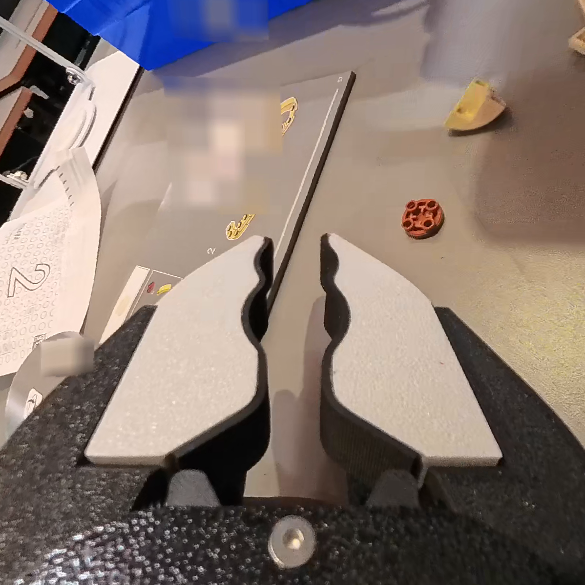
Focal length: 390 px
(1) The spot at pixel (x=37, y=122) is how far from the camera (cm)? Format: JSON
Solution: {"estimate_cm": 163.3}
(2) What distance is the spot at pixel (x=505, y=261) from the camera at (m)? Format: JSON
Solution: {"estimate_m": 0.130}
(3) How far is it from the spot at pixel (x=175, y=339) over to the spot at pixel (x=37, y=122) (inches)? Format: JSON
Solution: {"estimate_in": 78.9}
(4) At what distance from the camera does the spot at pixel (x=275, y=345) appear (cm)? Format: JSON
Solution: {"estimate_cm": 17.5}
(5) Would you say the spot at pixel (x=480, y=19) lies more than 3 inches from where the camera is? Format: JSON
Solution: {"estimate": true}
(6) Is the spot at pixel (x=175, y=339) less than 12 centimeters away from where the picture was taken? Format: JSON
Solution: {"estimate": true}
